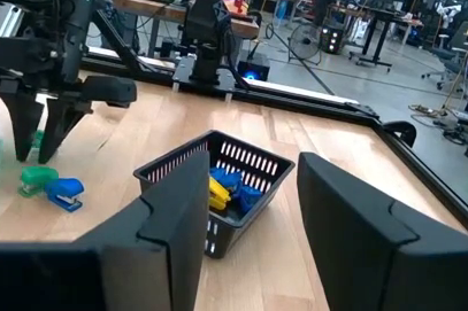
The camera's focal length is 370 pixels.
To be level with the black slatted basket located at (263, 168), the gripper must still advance 28.9 cm.
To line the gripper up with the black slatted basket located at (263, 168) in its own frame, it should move 3.7 cm right and 16.6 cm down.
